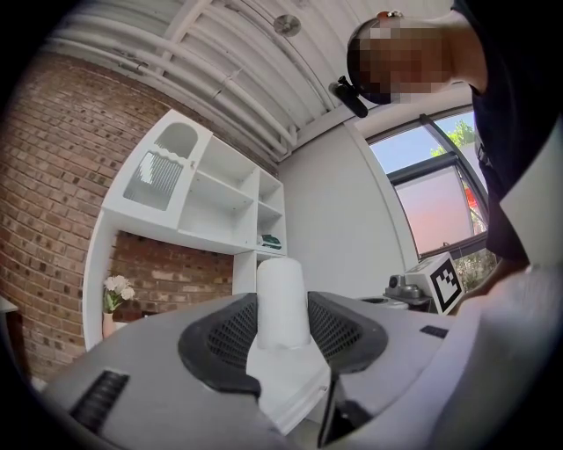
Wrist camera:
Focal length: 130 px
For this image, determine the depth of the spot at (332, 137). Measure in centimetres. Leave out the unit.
144.1
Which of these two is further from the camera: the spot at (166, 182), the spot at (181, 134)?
spot at (181, 134)
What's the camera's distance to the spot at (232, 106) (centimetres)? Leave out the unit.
100.8
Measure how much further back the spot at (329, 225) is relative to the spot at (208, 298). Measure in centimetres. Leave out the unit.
41.9
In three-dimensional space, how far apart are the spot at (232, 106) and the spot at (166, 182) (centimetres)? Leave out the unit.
112.7
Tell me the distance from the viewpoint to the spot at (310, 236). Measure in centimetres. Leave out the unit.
124.5
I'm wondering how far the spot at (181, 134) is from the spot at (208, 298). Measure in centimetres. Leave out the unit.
100.6
